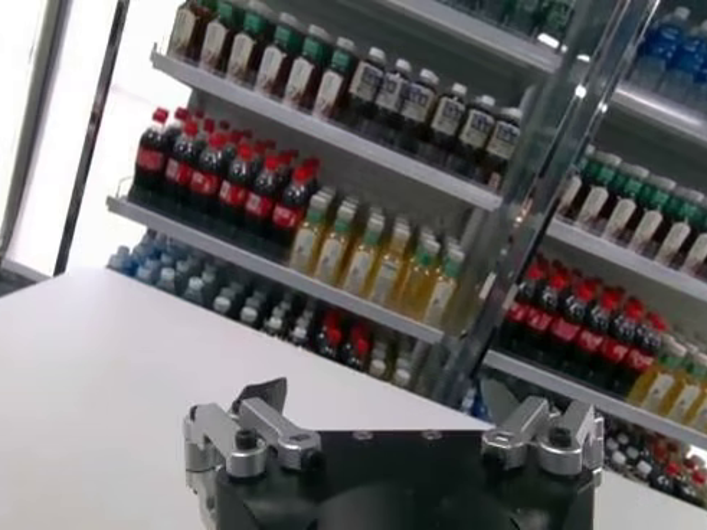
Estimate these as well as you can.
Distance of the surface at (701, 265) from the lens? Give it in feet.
3.8
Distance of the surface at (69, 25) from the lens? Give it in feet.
5.5
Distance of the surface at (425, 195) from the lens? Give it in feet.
4.7
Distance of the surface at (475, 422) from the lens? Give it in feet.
2.2
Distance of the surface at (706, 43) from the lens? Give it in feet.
3.4
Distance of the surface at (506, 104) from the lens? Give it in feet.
4.2
